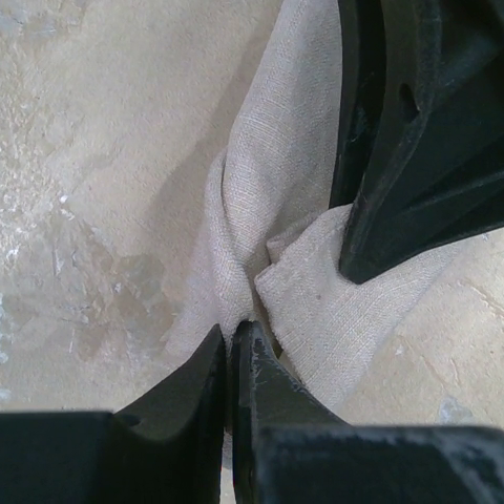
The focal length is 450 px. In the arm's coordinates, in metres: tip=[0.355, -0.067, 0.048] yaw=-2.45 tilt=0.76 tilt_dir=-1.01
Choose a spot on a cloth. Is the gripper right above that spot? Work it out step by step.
Cloth: at (264, 277)
Where the gripper would land: (232, 310)
Offset right in the image ≈ 0.009 m
Offset up in the image ≈ 0.017 m
Image right, in the arm's axes = (cos(yaw), sin(yaw)) = (cos(-2.45), sin(-2.45)) = (-0.770, -0.638)
Image up, in the arm's axes = (-sin(yaw), cos(yaw)) = (0.638, -0.770)
Move = offset right · image right + offset up · image up = 0.009 · (-0.770, -0.638) + 0.017 · (0.638, -0.770) = (0.004, -0.019) m
Goal = tip + move = (0.355, -0.067) + (0.004, -0.019) = (0.359, -0.086) m
Length of the move = √(0.004² + (-0.019)²) = 0.019 m
Lined up (within 0.02 m)? 0.019 < 0.02, so yes
